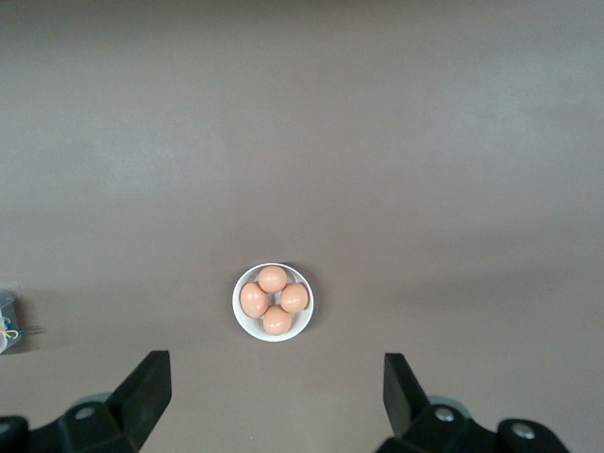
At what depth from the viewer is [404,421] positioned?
0.117 metres

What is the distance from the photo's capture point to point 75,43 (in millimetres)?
534

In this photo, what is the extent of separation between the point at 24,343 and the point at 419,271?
2.163 ft

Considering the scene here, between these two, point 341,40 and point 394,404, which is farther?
point 341,40

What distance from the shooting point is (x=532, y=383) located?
22.95 inches

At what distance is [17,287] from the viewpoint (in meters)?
0.591

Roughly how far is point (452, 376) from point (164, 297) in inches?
18.93

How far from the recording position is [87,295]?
1.932 feet

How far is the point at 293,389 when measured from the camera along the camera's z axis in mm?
599

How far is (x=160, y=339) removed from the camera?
0.595 meters

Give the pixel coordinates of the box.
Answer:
(8, 323)

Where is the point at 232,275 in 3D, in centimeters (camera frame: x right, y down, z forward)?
(-11.3, 7.4, 57.6)

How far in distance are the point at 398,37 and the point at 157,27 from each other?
0.350 metres

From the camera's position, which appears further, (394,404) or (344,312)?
(344,312)

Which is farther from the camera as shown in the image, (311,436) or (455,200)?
(311,436)

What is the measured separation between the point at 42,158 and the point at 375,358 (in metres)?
0.609

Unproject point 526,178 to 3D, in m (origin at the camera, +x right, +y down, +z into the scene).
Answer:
(0.331, -0.073, 0.541)

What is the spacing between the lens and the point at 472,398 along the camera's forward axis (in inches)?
23.21
